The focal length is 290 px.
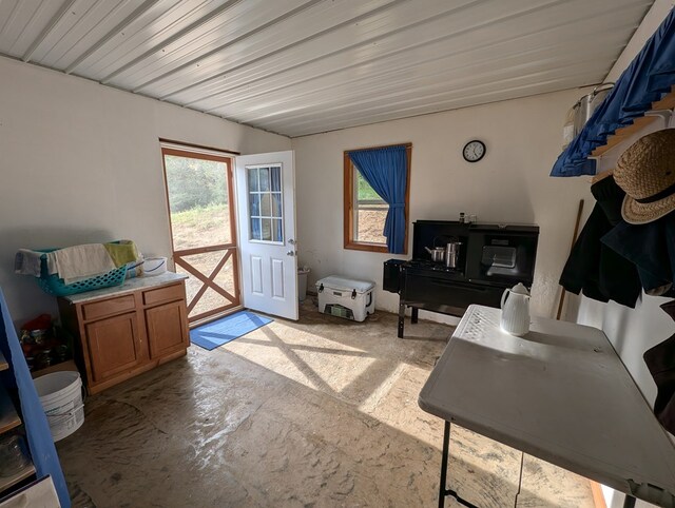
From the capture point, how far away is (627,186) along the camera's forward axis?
869 mm

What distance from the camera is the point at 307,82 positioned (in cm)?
230

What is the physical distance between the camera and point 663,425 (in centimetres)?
73

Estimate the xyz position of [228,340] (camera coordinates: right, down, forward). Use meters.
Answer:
(-1.14, 0.91, 2.99)

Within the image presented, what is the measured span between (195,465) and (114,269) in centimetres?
150

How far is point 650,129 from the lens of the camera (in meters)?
1.21

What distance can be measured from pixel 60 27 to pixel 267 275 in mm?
2570

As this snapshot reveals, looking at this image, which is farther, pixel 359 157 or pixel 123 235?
pixel 359 157

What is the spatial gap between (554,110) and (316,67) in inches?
84.9

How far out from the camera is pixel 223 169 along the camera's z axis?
3566mm

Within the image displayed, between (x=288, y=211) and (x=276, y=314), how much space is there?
1291mm

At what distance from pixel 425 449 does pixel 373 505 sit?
47 centimetres

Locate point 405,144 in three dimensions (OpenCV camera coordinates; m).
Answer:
(0.79, -1.26, 3.31)

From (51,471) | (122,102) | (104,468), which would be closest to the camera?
(51,471)

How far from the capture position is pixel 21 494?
1060mm

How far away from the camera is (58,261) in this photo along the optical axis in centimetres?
188

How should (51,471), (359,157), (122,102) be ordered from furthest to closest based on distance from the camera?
(359,157)
(122,102)
(51,471)

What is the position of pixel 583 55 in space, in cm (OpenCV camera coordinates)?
(164, -133, 191)

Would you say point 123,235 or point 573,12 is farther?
point 123,235

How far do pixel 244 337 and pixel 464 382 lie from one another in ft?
8.27

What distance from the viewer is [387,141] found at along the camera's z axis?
344 centimetres

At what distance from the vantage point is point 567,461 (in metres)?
0.76

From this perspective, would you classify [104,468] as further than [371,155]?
No
